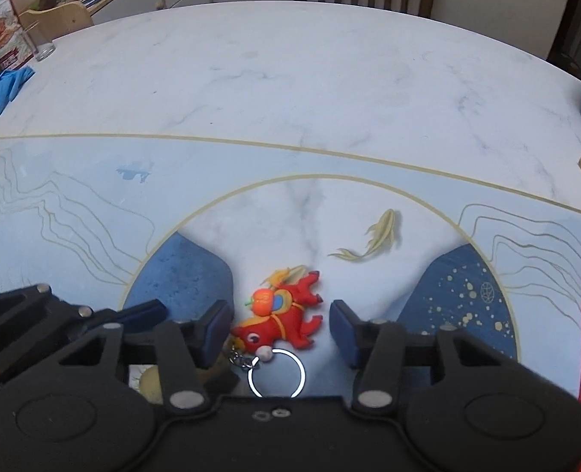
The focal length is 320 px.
please estimate depth for the spot at x=23, y=118

316mm

How much extra distance from the camera does the spot at x=540, y=175 have compared with the spot at x=178, y=383?

149mm

What distance separates the spot at x=540, y=175 from the spot at x=23, y=118?

621mm

